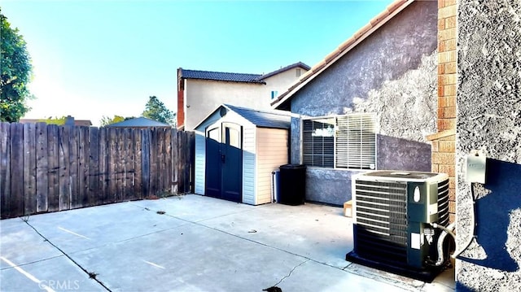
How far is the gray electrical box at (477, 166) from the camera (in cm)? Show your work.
Opposite edges: (477, 152), (476, 183)
Physical size ~ 22.3 cm
Size in the image = sqrt((477 - 476)**2 + (183 - 152)**2) = 31 px
Focal length ~ 280 px
Distance from the camera = focal length * physical size / size in the image = 280 * 22.3 / 31 = 201.4 cm
